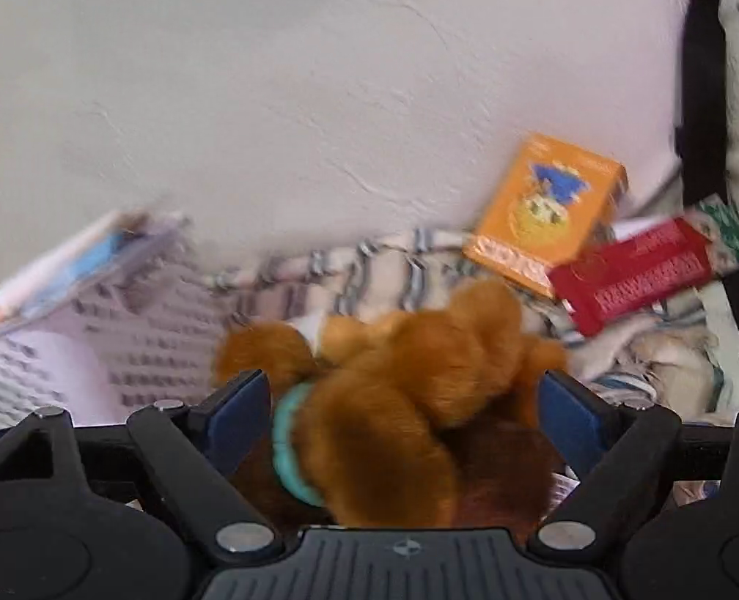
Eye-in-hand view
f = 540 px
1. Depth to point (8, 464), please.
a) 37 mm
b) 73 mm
b
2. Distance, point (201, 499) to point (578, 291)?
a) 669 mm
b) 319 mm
b
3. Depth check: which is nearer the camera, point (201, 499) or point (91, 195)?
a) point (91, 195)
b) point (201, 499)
b
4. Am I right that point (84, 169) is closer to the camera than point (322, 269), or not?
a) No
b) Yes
a
